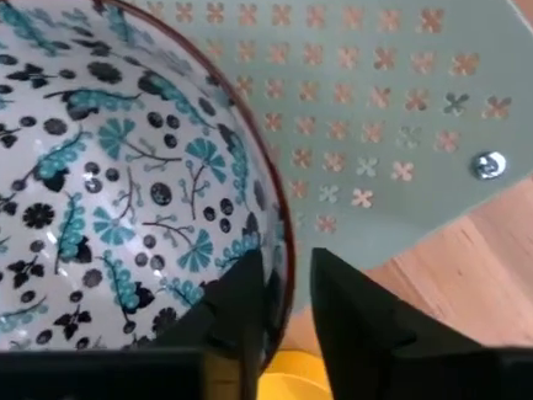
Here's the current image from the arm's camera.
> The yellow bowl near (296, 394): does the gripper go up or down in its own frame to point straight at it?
down
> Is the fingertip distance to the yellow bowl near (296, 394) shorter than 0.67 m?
yes
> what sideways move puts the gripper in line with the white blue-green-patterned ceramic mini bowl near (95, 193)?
left by 7.6 cm
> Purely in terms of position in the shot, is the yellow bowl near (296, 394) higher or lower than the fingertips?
lower
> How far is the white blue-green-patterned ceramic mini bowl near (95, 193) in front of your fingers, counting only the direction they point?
6.0 cm
